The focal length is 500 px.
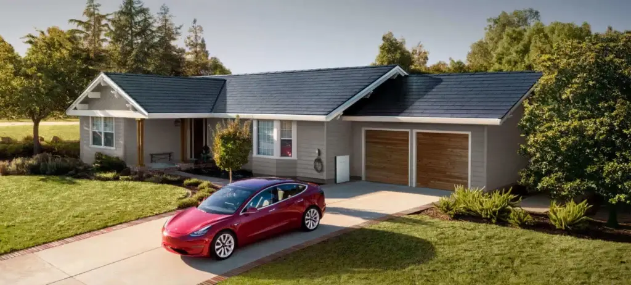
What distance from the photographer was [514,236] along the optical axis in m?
11.1

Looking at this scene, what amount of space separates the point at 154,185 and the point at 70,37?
2991cm

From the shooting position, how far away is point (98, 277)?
9.30 metres

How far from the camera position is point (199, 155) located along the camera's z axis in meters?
24.2

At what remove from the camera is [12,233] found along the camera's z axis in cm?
1226

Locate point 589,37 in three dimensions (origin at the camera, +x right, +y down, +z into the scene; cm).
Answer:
(715, -273, 1302)

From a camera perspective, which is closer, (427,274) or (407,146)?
(427,274)

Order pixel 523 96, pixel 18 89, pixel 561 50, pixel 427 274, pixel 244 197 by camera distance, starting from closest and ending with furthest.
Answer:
pixel 427 274
pixel 244 197
pixel 561 50
pixel 523 96
pixel 18 89

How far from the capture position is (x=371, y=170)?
19375 millimetres

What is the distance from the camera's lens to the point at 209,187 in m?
17.9

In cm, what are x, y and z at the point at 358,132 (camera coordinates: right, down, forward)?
(168, -40, 1956)

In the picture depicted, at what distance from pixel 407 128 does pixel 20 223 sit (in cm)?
1249

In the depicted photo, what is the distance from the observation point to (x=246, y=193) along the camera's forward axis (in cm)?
1104

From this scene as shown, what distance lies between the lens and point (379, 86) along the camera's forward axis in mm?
20625

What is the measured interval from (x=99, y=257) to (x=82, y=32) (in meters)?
58.4

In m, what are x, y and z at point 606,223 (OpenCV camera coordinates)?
(7.56, 2.09, 12.95)

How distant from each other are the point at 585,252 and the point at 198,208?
26.6ft

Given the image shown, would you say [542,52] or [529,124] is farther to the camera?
[542,52]

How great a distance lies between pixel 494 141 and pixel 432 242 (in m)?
7.18

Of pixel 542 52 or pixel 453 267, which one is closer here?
pixel 453 267

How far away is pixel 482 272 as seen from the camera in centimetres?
907

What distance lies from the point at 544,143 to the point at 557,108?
1067mm

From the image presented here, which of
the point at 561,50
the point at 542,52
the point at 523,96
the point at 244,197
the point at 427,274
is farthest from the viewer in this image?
the point at 542,52
